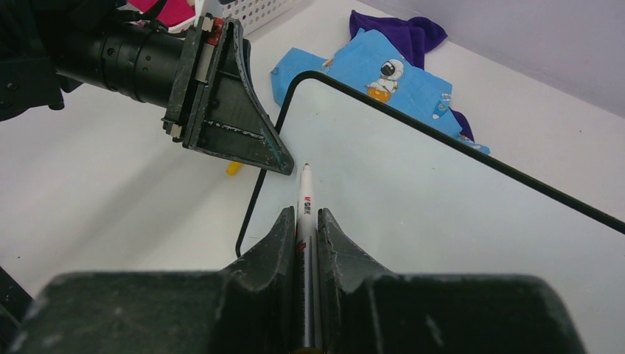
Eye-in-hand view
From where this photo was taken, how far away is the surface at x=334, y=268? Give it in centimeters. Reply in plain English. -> Seen from the camera, the surface at x=334, y=268 lies at a depth of 8 cm.
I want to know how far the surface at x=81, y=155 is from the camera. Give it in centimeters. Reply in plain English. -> The surface at x=81, y=155 has a depth from the camera of 41 cm.
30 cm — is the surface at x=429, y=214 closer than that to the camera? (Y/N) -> Y
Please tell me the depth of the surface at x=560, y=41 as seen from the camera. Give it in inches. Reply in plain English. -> Seen from the camera, the surface at x=560, y=41 lies at a depth of 20 in.
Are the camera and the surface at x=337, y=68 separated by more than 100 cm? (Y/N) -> N
